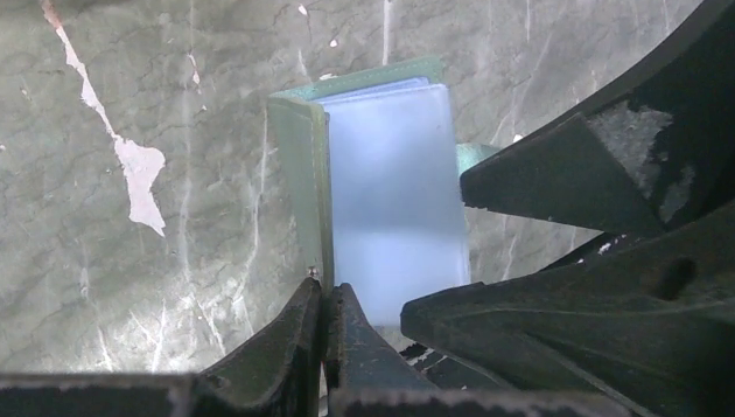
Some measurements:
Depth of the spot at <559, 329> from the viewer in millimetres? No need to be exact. 119 mm
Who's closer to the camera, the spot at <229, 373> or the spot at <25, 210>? The spot at <229, 373>
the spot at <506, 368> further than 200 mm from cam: No
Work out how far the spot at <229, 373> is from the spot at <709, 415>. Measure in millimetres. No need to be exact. 103 mm
